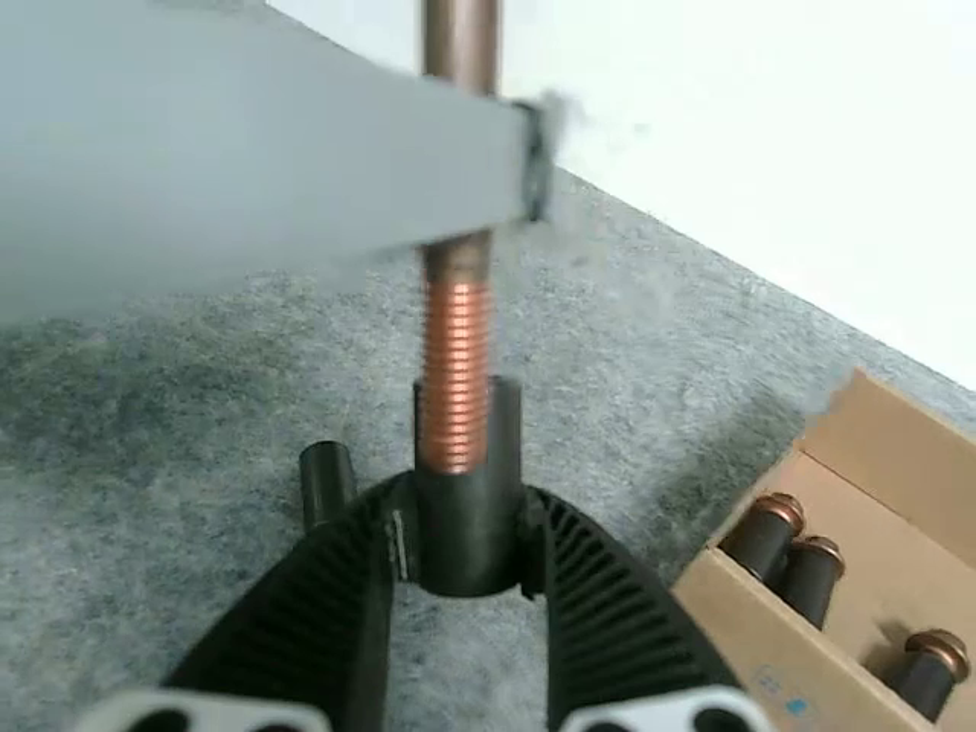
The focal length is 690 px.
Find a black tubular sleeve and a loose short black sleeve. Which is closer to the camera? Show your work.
Black tubular sleeve: at (459, 520), depth ≈ 10.6 cm
Loose short black sleeve: at (324, 481), depth ≈ 22.7 cm
Compare the depths: 10.6 < 22.7
Closer: black tubular sleeve
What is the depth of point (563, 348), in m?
0.337
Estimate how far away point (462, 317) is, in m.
0.103
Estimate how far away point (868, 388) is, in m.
0.293
